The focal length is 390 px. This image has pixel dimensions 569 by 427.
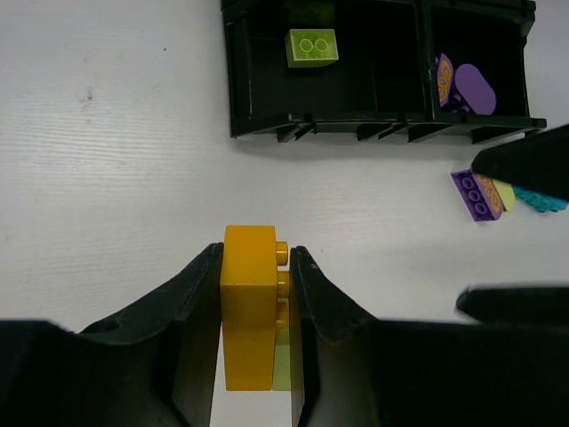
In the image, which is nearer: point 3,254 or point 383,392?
point 383,392

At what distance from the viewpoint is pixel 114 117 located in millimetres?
347

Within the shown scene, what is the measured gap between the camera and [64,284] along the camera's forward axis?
12.83 inches

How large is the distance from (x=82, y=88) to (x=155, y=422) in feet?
1.147

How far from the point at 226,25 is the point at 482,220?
34.3 centimetres

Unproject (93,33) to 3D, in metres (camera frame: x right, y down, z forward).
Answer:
(-0.175, -0.165, 0.346)

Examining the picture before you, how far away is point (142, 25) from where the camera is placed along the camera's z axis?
359 millimetres

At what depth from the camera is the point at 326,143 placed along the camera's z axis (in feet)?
1.335

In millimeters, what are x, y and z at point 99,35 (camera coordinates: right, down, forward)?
(-170, -164, 347)

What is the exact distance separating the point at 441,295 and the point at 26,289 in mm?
410

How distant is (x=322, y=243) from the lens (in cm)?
39.9

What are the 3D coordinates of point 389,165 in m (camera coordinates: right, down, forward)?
(0.113, -0.052, 0.428)

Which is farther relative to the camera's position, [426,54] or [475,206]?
[475,206]

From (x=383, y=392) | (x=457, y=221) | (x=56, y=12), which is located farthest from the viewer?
(x=457, y=221)

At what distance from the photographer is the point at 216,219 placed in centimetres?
36.9

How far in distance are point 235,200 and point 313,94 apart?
0.138 metres

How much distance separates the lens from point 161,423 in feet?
0.231

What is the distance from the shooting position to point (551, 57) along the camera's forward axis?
1.672 feet

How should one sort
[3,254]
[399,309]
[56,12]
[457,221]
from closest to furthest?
[3,254] < [56,12] < [399,309] < [457,221]

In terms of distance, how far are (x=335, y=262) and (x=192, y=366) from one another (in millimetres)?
323

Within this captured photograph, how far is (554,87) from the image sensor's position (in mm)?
508

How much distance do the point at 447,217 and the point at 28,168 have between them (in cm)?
42.5

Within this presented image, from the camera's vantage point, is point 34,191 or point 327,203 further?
point 327,203
